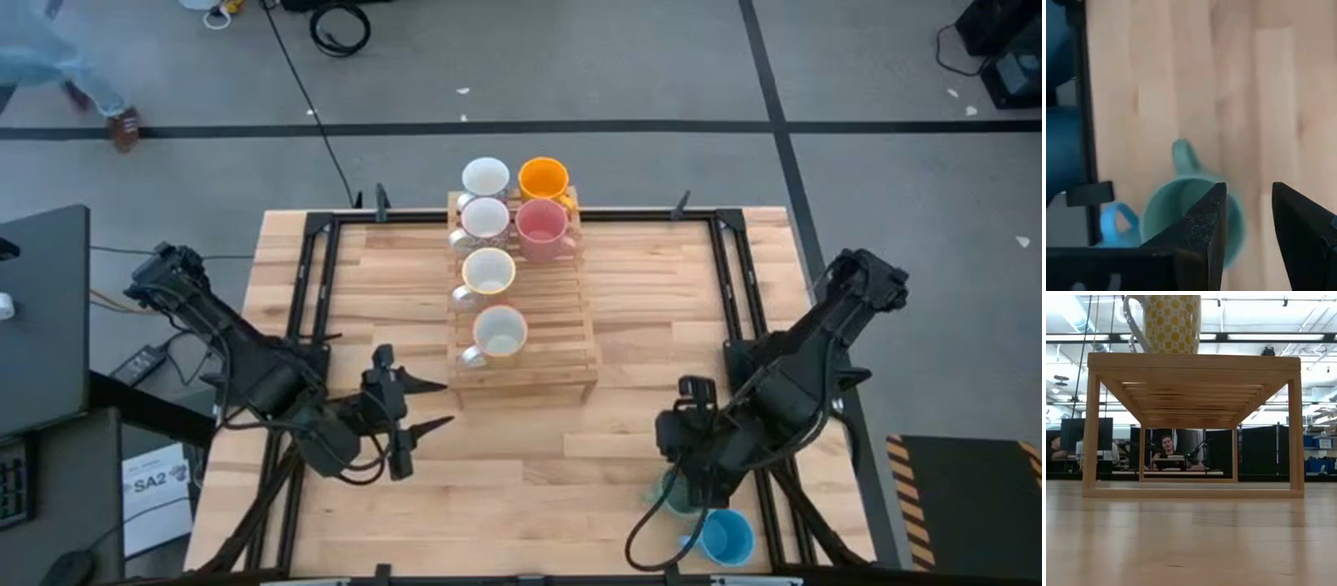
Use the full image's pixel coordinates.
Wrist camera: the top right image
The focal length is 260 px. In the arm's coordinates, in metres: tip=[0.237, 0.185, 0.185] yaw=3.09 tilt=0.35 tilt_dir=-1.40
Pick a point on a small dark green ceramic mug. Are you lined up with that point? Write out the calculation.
Small dark green ceramic mug: pixel (1163, 208)
Spot straight below the gripper: (1249, 159)
Offset right in the image ≈ -0.082 m
Offset up in the image ≈ -0.043 m
Image right, in the arm's axes = (cos(yaw), sin(yaw)) = (cos(3.09), sin(3.09)) = (-0.999, 0.052)
Image up, in the arm's axes = (-sin(yaw), cos(yaw)) = (-0.052, -0.999)
Move = offset right × image right + offset up × image up = -0.082 × (-0.999, 0.052) + (-0.043) × (-0.052, -0.999) = (0.084, 0.039) m
Goal = tip + move = (0.237, 0.185) + (0.084, 0.039) = (0.321, 0.224) m
Length of the move = √(0.084² + 0.039²) = 0.093 m
Lined up (within 0.02 m)? 0.093 ≥ 0.02, so no
